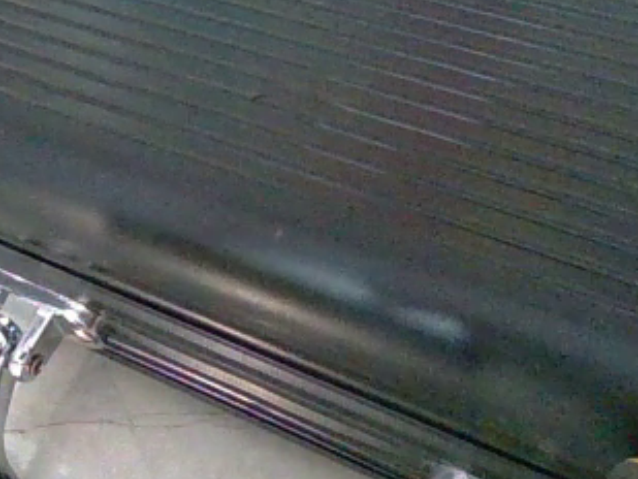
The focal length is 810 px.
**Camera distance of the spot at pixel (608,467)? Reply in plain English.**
That's 106 mm.

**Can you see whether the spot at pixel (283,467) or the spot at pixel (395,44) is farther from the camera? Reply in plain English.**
The spot at pixel (283,467) lies farther out.

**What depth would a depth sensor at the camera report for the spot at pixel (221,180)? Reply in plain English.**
I'd say 116 mm.

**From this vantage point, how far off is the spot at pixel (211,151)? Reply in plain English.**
Close to 119 mm.

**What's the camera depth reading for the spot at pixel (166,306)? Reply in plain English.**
Approximately 123 mm.

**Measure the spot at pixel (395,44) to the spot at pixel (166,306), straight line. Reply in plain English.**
55 mm

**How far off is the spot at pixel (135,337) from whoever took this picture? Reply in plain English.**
The camera is 140 mm from the spot at pixel (135,337).

